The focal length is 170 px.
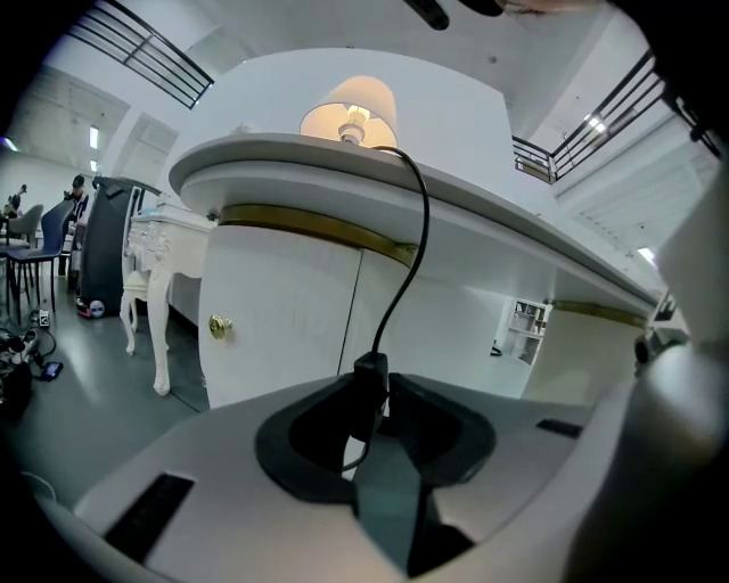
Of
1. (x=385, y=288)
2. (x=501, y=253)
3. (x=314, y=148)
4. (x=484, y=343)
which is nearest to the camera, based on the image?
(x=314, y=148)

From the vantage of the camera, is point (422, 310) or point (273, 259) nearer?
point (273, 259)

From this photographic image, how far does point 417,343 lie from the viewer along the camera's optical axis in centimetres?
64.7

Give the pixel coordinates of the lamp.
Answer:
[351,113]

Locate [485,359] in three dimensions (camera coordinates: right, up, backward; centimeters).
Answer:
(48.1, -28.2, -59.7)

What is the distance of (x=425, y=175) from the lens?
0.334 ft

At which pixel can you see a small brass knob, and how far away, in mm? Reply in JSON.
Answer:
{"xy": [220, 329], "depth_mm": 148}

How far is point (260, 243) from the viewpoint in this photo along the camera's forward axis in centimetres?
15.9

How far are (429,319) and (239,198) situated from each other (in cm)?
64.8

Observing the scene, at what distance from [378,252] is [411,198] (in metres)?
0.098

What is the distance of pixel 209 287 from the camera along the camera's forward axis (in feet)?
0.560

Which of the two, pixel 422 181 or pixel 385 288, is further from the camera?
pixel 385 288

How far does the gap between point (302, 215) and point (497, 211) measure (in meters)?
0.182

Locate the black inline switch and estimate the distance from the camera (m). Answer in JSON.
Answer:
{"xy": [368, 372], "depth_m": 0.100}

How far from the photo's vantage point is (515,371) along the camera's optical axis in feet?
5.701

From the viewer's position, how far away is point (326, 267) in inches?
6.96

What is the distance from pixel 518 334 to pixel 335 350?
4068 millimetres

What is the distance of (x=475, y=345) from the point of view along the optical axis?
603mm

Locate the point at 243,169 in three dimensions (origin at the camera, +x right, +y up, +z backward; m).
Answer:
(-0.100, 0.098, -0.104)

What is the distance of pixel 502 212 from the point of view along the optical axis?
0.363 ft

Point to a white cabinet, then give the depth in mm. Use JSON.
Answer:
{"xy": [285, 319], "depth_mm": 167}
